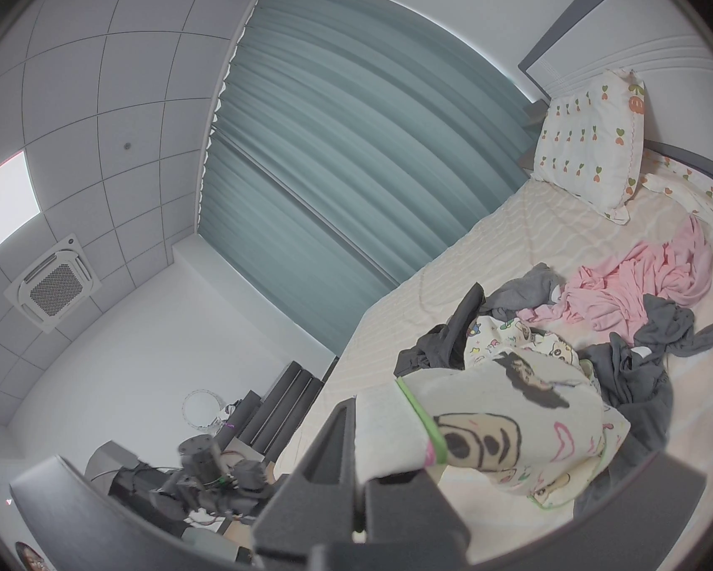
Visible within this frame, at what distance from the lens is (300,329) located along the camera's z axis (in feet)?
9.80

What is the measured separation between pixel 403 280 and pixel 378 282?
0.778 feet

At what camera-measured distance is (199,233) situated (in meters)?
2.81

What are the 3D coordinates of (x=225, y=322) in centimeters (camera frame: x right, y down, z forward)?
(-185.7, 52.0, 275.9)

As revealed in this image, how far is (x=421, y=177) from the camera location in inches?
54.51

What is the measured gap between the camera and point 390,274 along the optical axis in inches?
76.04

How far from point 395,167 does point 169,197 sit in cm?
250.7

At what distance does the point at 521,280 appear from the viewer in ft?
1.58

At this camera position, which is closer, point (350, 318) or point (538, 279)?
point (538, 279)

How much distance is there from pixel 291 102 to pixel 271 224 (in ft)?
3.89

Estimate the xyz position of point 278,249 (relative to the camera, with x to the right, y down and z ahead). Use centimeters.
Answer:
(-86.7, -39.7, 231.1)

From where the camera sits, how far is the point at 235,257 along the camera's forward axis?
2.74 m

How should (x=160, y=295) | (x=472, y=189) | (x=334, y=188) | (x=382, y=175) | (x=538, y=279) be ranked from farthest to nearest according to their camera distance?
(x=160, y=295)
(x=334, y=188)
(x=382, y=175)
(x=472, y=189)
(x=538, y=279)

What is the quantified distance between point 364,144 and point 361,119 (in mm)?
182

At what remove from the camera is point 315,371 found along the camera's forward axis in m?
2.80

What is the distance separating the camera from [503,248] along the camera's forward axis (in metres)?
0.75

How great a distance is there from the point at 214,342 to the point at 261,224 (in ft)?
5.64

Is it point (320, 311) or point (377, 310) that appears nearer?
point (377, 310)

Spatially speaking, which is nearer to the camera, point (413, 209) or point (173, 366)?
point (413, 209)

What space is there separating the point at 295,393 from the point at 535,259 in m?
2.76

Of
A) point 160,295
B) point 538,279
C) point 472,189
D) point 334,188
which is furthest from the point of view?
point 160,295

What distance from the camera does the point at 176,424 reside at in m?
1.78

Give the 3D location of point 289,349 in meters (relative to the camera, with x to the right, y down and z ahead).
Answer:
(-0.903, 0.862, 2.755)
